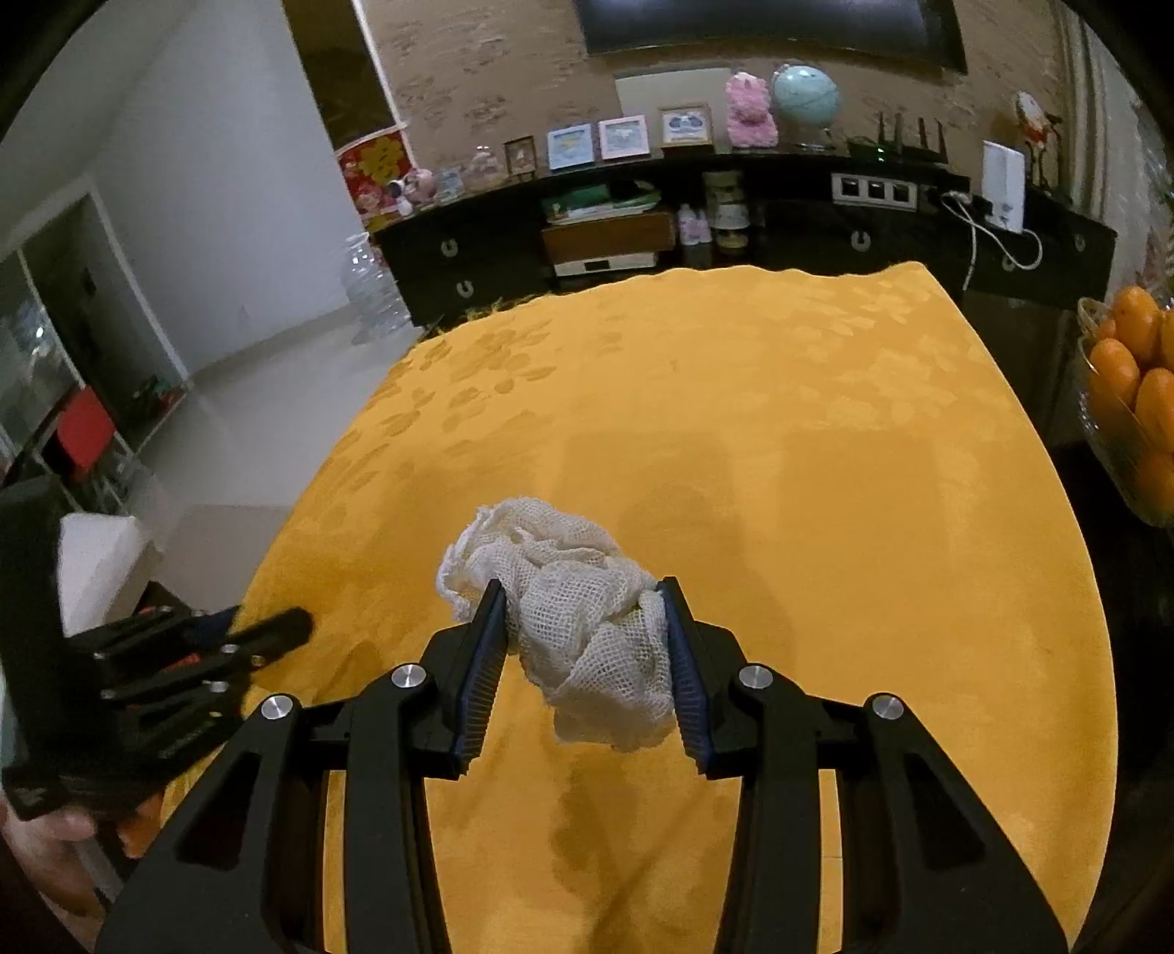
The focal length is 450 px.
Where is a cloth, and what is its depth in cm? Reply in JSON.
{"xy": [585, 617], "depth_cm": 10.3}
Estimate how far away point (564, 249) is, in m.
1.15
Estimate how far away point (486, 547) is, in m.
0.12
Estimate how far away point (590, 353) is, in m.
0.35
